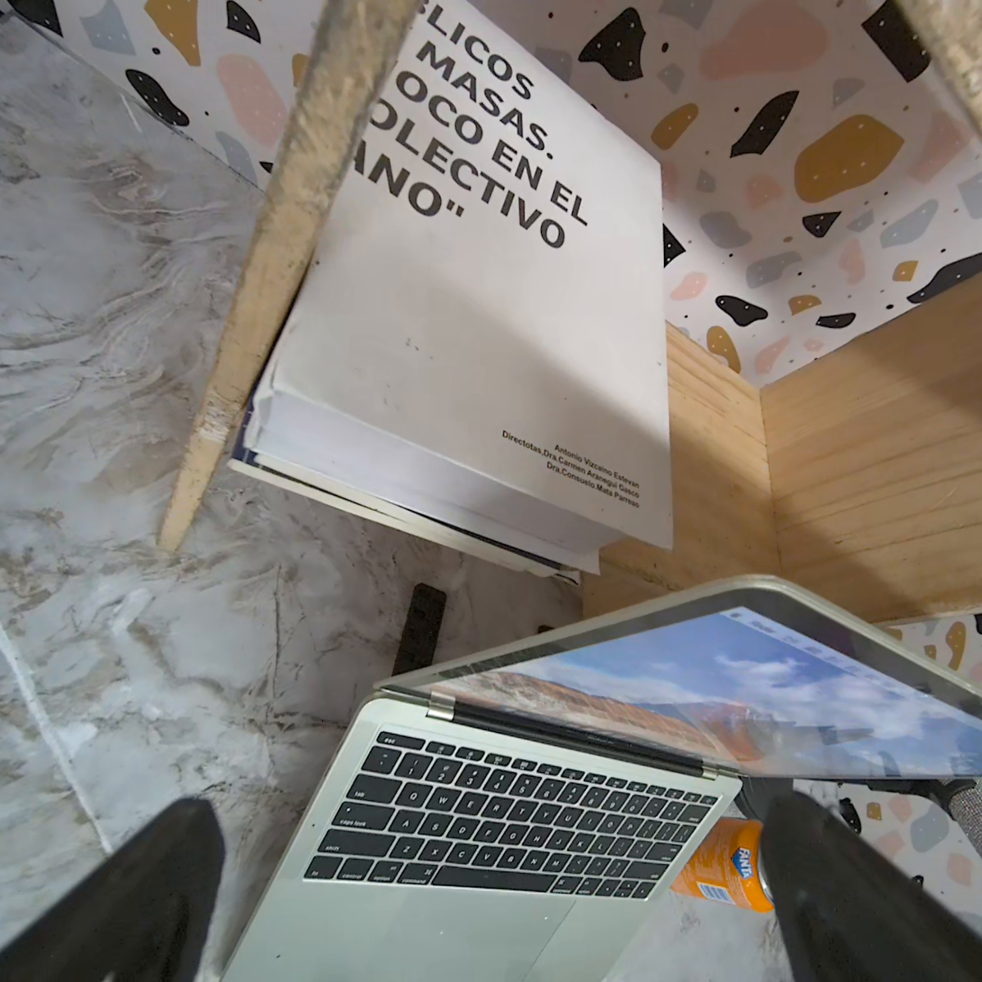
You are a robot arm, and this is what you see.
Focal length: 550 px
TCP advance needed to reach the white book near (465, 387)	118 mm.
remaining gripper advance to the laptop lid near (733, 674)	72 mm.
the white book near (465, 387) lateral side vs the fingertips	Left.
the laptop lid near (733, 674) L/R of the fingertips	Right.
